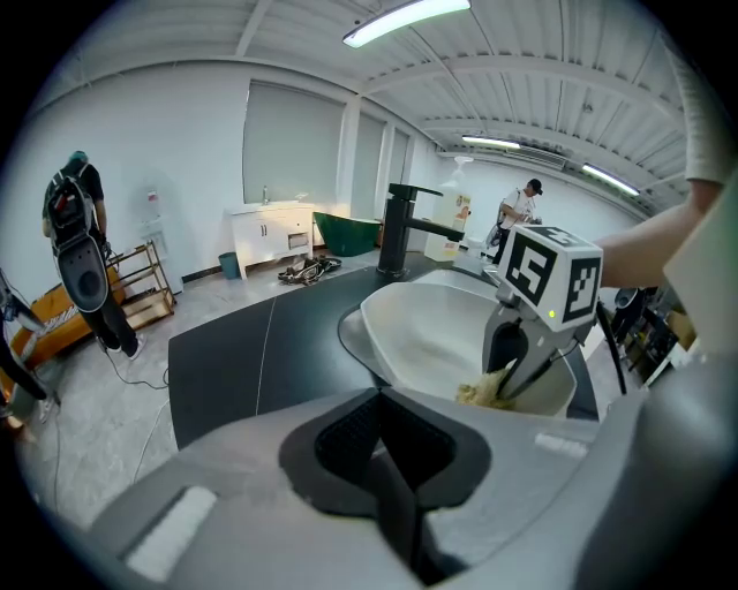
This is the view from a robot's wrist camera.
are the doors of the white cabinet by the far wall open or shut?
the cabinet doors are shut.
Where along the depth axis is pixel (416, 182), counting from the camera in m? Return JSON.
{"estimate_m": 3.52}
For the log: distance between the spot at pixel (432, 330) and pixel (451, 270) in m? Return JSON.
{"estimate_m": 0.24}
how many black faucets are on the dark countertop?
there's one black faucet on the countertop.
How far does the camera sit from the spot at pixel (432, 330) in m? Return JSON.
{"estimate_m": 0.33}
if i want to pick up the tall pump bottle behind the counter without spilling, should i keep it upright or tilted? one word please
upright
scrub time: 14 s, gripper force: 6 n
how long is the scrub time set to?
the scrub time is set to 14 s.
